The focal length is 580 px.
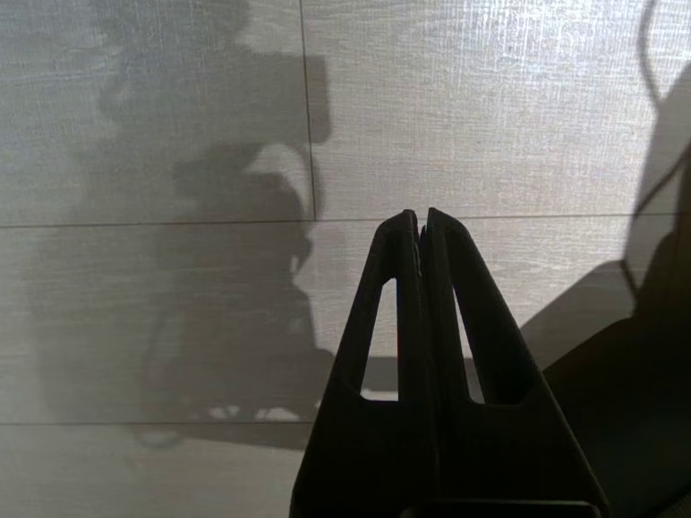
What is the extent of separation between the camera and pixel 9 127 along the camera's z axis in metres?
0.437

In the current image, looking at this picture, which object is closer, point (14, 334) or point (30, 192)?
point (30, 192)

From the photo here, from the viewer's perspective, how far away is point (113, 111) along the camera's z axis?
42.7cm

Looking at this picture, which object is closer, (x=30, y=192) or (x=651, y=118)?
(x=651, y=118)

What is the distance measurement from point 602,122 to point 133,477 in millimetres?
528

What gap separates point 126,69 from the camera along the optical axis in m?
0.414

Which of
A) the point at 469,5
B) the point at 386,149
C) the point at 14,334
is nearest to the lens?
the point at 469,5

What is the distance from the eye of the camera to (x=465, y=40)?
1.283ft

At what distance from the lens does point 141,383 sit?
1.734 feet

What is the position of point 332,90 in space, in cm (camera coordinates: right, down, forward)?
(-0.8, -11.9, 41.1)

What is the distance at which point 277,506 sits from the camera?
0.583m

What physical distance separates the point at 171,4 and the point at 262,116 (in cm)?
9.4

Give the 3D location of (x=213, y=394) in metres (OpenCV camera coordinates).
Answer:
(-0.117, 0.121, 0.529)

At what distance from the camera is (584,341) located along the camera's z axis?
0.482 metres

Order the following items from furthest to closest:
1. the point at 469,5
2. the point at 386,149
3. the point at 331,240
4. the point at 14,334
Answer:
1. the point at 14,334
2. the point at 331,240
3. the point at 386,149
4. the point at 469,5

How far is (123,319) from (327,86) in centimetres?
26.2

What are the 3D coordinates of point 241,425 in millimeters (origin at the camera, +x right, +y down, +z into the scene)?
(-95, 153, 543)

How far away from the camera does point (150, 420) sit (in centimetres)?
54.7

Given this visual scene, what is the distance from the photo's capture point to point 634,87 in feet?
1.298

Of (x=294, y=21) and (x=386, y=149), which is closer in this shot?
(x=294, y=21)

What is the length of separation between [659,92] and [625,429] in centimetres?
30.0

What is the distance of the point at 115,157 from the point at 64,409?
25.5cm

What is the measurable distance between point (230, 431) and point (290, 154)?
27.2 cm
